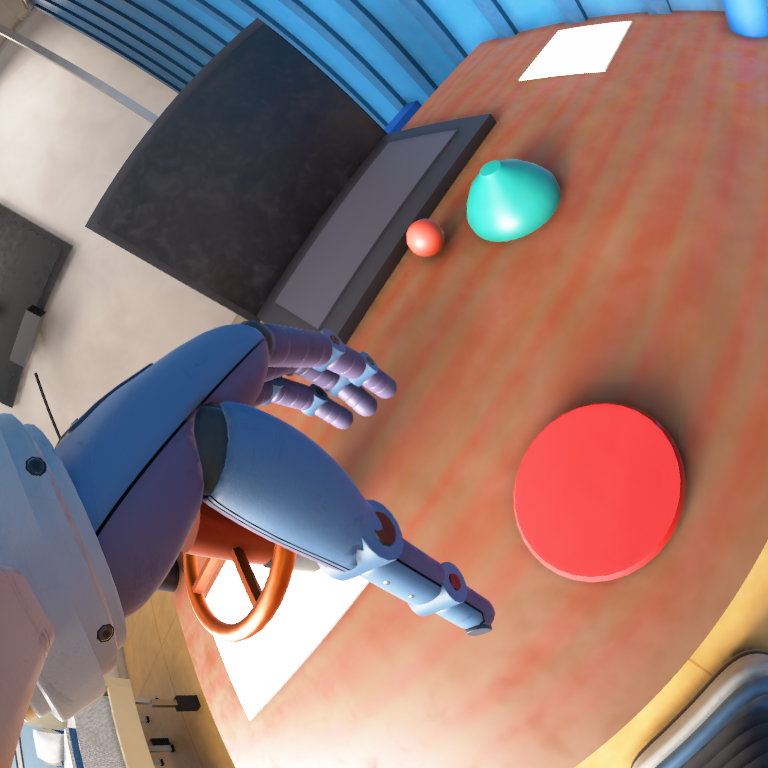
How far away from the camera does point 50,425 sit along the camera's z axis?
2090 mm

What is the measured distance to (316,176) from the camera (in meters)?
0.602

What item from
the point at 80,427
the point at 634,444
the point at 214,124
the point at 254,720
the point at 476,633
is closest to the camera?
the point at 80,427

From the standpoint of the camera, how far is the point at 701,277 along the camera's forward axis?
20.4 centimetres

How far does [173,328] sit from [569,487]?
2.842 metres

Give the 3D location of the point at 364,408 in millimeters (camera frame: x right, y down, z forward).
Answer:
(-12, 15, 225)

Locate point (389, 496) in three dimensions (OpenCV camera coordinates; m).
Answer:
(0.005, 0.100, 0.326)

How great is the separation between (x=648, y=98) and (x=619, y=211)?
21.0cm

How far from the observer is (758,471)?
14.2 cm

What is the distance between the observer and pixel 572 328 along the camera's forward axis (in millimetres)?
270

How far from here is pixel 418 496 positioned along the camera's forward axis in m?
0.306

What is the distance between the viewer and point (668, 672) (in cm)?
13.0

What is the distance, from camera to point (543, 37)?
1.553ft

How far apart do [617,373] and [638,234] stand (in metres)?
0.131

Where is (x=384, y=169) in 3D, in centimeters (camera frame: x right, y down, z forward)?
(0.1, -35.2, 55.2)

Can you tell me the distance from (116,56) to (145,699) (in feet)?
14.962

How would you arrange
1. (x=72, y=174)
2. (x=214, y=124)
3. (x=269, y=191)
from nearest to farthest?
1. (x=214, y=124)
2. (x=269, y=191)
3. (x=72, y=174)

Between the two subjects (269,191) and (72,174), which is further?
(72,174)

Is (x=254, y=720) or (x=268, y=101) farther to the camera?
(x=268, y=101)

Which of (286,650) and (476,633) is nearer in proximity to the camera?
(476,633)

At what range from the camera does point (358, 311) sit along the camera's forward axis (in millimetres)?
450

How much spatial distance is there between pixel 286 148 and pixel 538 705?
774mm
